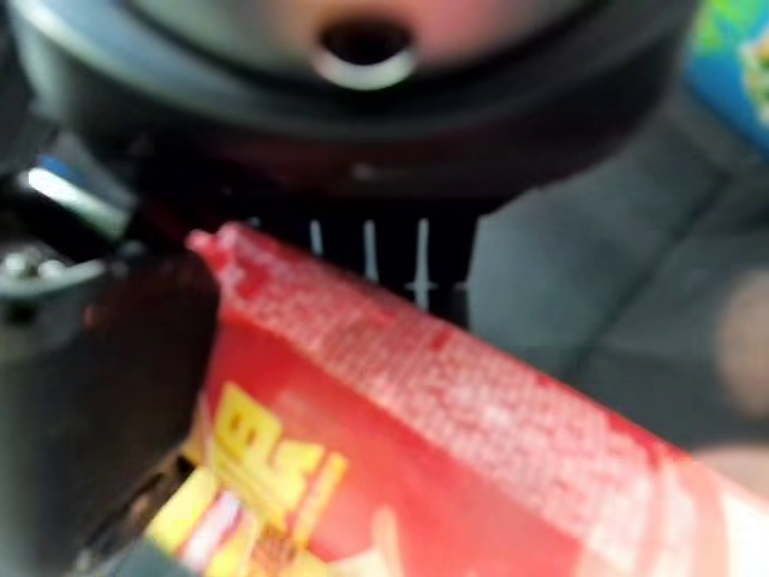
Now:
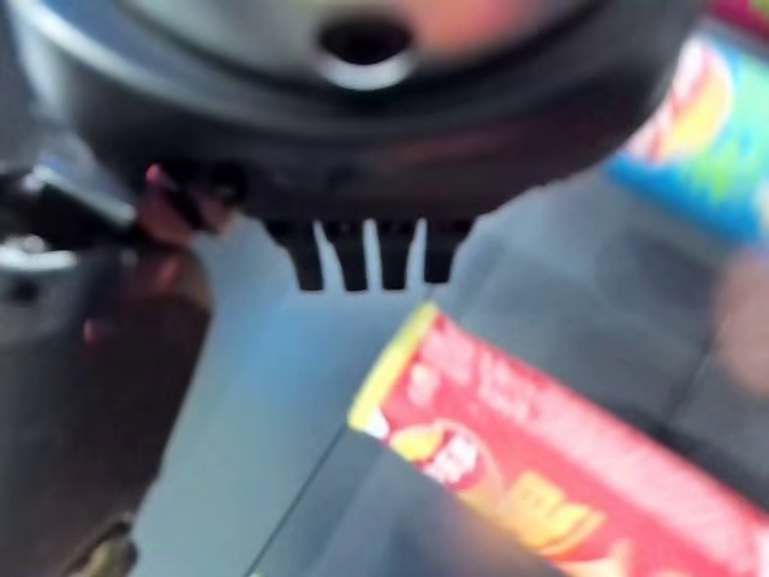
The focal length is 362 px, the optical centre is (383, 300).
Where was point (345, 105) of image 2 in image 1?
on the gripper
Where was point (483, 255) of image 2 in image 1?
hidden
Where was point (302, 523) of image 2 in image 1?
hidden
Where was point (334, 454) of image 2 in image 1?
hidden
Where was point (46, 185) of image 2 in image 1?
on the gripper
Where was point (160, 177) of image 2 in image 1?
on the gripper
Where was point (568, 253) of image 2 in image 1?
hidden
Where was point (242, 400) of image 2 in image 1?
hidden
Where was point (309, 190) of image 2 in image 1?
on the gripper
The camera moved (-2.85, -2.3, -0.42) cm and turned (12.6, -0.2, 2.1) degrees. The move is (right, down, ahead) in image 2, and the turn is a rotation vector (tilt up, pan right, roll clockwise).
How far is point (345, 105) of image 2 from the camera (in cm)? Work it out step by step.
Same point in image 1: it moves with the camera, so can't triangulate
Depth by eye ≈ 4.9 cm
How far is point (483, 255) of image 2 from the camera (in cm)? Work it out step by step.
Same point in image 1: hidden, so can't triangulate
Depth by eye ≈ 34.0 cm
